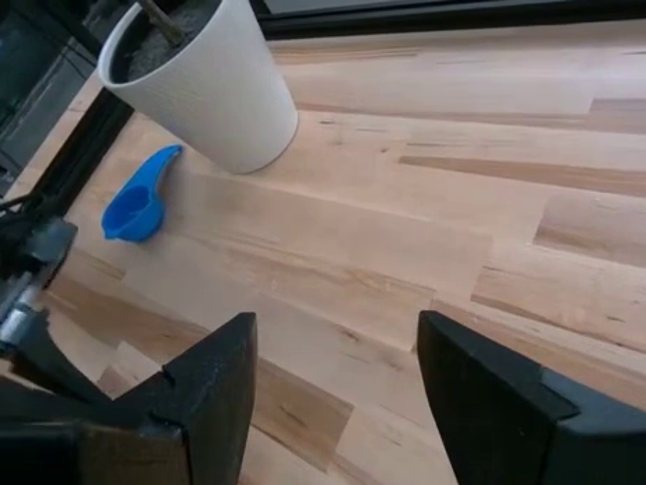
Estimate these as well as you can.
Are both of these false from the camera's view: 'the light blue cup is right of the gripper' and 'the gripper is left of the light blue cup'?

Yes

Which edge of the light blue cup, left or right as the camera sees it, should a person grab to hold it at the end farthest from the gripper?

Left

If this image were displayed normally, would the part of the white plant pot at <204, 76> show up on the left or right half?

Left

